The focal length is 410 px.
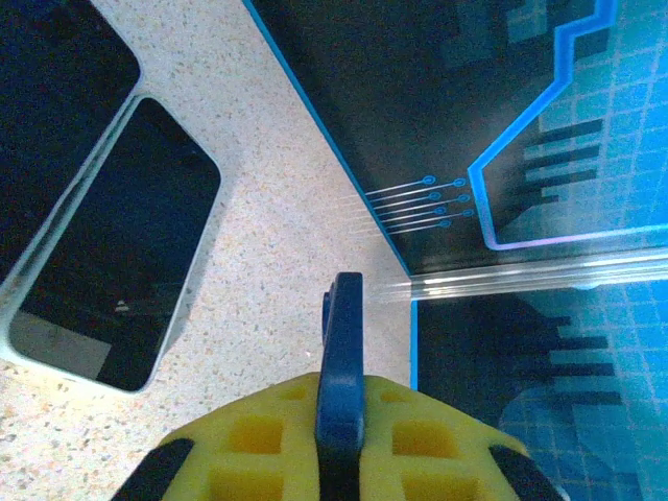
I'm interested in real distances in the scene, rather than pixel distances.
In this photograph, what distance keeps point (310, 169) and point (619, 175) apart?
0.417 m

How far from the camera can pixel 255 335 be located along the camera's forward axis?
0.298 m

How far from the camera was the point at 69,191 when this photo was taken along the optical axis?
17.4 cm

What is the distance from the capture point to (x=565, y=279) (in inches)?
27.65

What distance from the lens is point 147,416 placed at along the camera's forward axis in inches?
8.12

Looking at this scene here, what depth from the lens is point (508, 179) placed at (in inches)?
21.99

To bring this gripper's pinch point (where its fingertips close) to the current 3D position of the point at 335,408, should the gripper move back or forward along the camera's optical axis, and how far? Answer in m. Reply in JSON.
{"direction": "back", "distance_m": 0.026}

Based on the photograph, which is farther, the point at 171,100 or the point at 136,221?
the point at 171,100

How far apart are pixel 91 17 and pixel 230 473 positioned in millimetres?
233

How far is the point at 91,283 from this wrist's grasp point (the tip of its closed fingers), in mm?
139

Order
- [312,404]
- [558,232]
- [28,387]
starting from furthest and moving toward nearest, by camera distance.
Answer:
[558,232] > [28,387] > [312,404]

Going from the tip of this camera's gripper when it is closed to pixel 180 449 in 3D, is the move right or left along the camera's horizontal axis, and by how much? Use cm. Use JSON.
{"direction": "left", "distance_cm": 2.4}

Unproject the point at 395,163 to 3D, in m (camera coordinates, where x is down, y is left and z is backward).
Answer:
(-0.118, -0.083, -0.553)

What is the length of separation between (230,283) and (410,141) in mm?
333

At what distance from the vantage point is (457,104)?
0.466 metres

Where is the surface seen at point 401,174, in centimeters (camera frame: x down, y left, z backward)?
(-10.5, -9.4, -57.0)

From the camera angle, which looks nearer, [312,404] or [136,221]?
[312,404]

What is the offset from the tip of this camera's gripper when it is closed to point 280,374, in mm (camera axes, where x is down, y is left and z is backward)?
(64, 44, -228)

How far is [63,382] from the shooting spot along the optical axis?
0.560 ft

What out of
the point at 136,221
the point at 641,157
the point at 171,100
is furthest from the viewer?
the point at 641,157

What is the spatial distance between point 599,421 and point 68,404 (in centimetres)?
68.3

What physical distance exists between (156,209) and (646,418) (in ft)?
2.287

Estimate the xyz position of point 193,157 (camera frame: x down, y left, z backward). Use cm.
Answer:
(-5.7, 8.6, -24.8)

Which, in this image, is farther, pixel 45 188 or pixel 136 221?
pixel 136 221

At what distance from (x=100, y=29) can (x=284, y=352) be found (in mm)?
245

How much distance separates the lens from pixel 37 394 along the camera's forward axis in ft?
0.528

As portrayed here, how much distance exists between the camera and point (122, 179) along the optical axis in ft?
0.657
